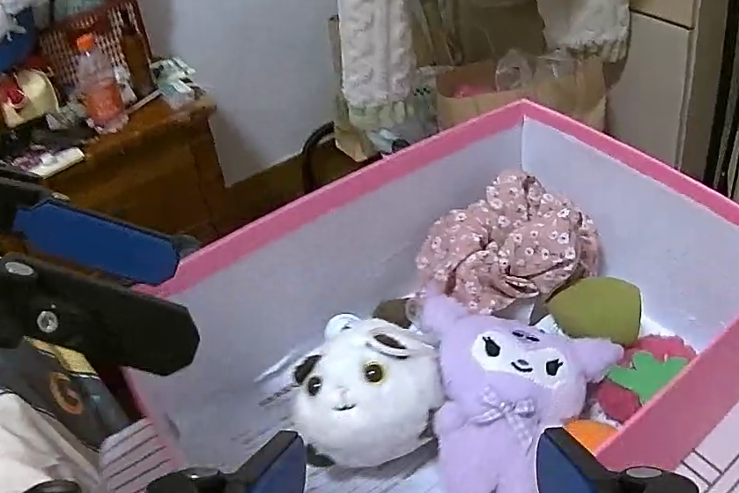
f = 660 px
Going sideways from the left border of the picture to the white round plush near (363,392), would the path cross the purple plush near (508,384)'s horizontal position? no
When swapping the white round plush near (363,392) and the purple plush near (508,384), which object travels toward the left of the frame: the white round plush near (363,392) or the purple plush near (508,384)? the purple plush
